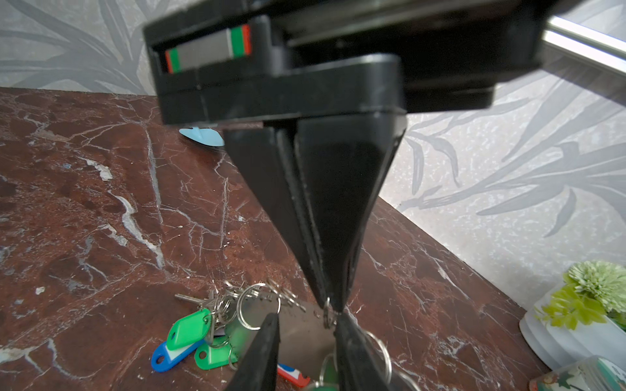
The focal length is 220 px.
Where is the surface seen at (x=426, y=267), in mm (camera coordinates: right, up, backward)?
(236, -127, -426)

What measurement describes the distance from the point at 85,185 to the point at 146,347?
205mm

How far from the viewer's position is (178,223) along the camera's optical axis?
0.917ft

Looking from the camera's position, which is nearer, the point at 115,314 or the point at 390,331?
the point at 115,314

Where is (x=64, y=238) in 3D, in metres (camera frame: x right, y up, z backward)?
(-0.237, -0.038, -0.217)

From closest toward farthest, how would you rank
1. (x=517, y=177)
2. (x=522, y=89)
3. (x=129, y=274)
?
(x=129, y=274)
(x=522, y=89)
(x=517, y=177)

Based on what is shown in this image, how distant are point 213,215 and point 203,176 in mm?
84

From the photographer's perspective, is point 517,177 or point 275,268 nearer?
point 275,268

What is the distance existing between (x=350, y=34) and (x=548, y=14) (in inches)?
1.37

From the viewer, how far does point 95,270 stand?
208mm

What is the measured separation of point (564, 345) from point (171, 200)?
0.611 metres

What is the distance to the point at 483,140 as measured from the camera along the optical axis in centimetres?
46.4

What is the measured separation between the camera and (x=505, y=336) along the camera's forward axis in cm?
37.2

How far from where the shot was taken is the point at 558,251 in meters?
0.439

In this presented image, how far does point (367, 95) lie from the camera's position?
1.60 inches

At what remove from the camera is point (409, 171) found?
0.558 metres

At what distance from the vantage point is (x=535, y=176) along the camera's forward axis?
0.433 metres

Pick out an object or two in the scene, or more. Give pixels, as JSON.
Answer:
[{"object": "small split ring", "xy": [326, 312]}]
